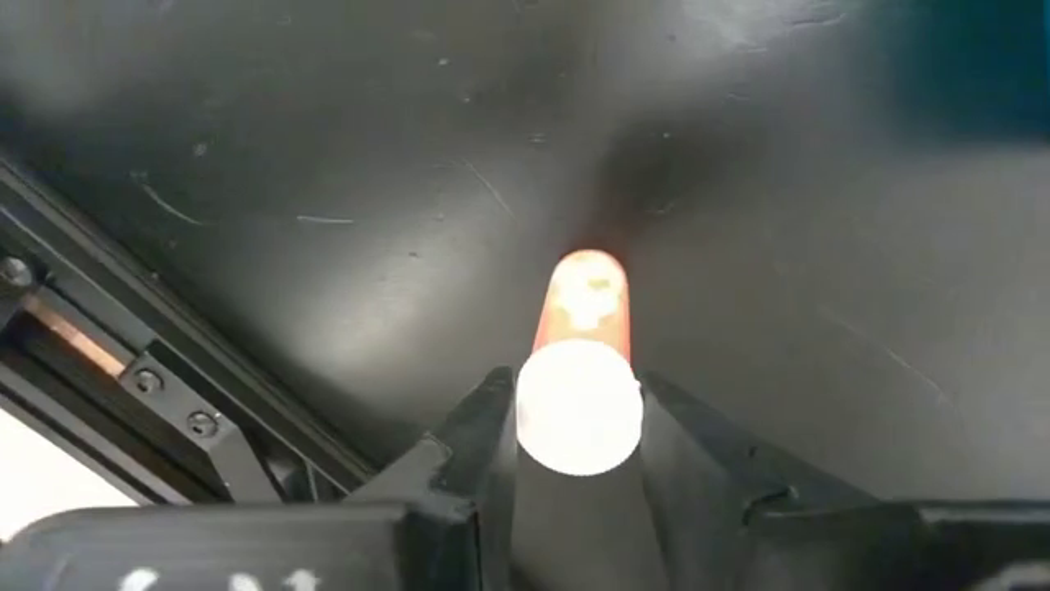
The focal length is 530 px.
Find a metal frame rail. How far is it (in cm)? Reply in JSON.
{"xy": [99, 355], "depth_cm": 17.7}
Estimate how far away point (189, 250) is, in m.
0.166
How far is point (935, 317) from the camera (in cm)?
15.7
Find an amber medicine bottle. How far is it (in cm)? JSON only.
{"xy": [586, 307], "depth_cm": 11.9}
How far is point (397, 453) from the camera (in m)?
0.199
